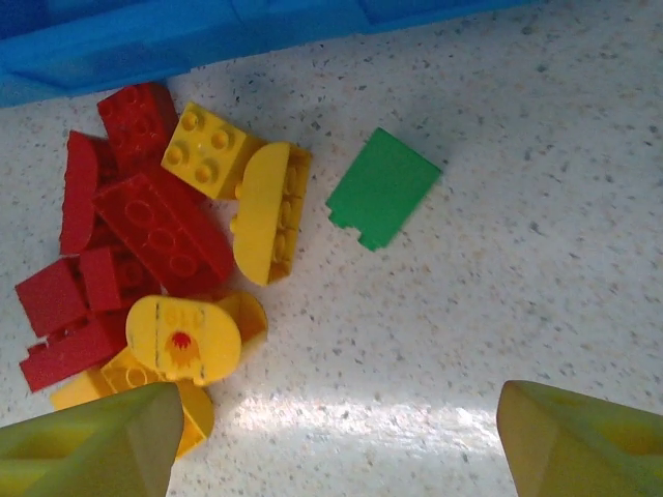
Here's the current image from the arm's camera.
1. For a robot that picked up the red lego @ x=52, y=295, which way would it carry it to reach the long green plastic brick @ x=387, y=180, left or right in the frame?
right
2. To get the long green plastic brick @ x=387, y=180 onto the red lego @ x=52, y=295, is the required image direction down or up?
down
